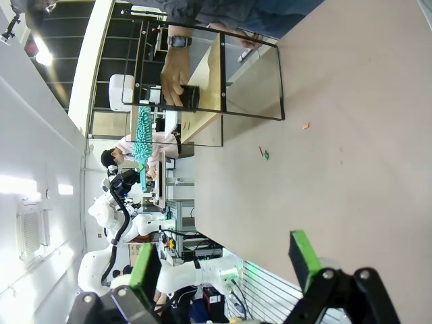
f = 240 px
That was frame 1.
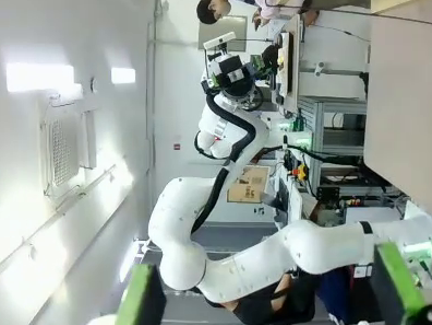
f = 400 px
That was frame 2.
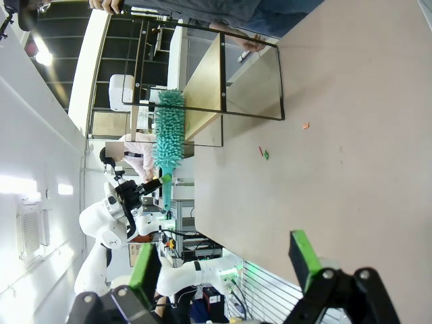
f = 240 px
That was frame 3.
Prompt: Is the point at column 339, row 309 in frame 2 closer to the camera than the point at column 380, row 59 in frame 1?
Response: no

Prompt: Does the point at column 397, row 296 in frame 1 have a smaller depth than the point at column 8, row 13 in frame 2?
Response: yes

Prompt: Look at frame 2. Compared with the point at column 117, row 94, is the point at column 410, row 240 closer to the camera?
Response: yes

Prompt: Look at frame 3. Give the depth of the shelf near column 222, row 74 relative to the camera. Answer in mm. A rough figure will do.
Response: 497

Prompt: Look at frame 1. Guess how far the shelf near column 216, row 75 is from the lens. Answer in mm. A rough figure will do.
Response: 518

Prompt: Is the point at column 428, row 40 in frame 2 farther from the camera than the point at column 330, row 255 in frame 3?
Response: yes

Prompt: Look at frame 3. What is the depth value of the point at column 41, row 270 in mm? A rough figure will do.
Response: 2535

